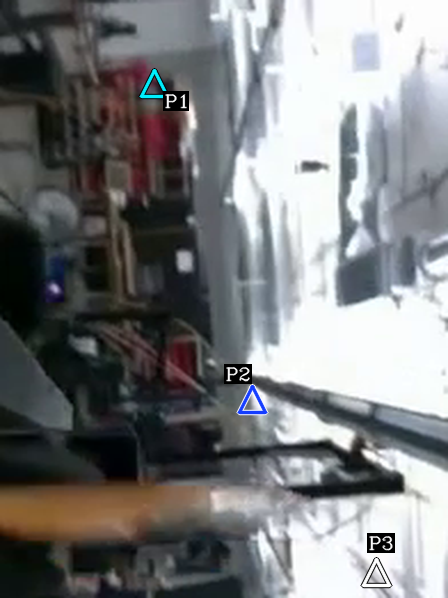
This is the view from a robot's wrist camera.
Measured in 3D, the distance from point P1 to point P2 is 2.42 meters.
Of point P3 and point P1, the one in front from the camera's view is point P3.
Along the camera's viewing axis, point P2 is 5.38 meters out.
